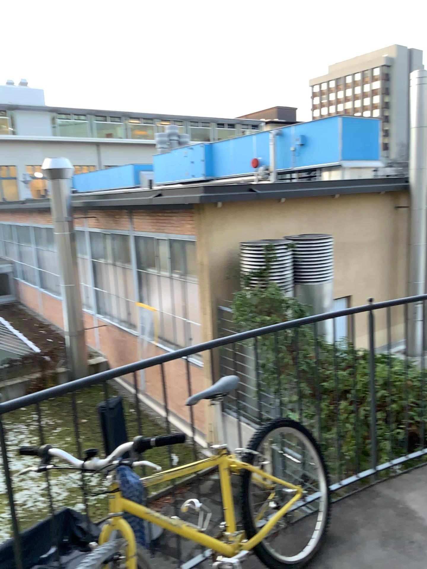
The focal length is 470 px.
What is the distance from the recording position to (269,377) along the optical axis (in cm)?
226

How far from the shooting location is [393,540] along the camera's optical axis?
2201mm

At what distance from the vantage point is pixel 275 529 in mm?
2217

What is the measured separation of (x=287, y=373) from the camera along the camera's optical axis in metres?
2.32

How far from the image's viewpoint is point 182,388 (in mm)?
1958

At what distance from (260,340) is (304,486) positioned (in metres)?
0.71

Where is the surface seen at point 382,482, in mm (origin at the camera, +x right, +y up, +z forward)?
(947, -1138, 2627)

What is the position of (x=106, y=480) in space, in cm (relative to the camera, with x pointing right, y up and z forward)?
(-39, -75, 176)

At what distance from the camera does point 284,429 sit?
225 centimetres

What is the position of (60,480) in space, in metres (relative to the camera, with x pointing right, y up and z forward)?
(-0.54, -0.71, 1.66)

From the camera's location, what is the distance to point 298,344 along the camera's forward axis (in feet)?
7.69

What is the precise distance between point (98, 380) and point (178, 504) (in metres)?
0.63

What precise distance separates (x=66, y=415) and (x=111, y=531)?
15.9 inches

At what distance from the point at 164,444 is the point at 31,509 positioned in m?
0.53

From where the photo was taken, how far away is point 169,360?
1.95 metres

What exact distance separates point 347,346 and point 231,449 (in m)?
0.90

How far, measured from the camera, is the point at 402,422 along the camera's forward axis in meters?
2.79
